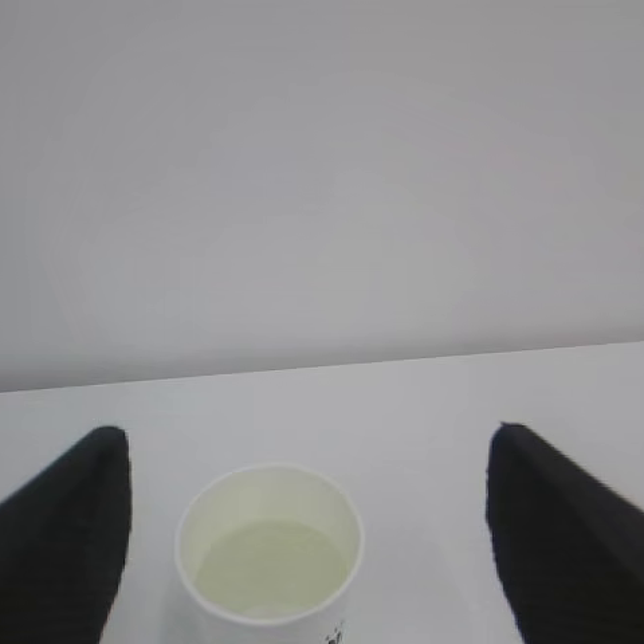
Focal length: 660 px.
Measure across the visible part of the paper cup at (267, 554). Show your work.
Physical size ≈ 8.2 cm
Edges: (175, 554), (362, 554)
Size in the image = 362 − 175 = 187 px
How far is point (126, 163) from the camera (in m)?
0.501
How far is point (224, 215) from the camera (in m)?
0.535
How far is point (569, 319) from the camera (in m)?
0.642
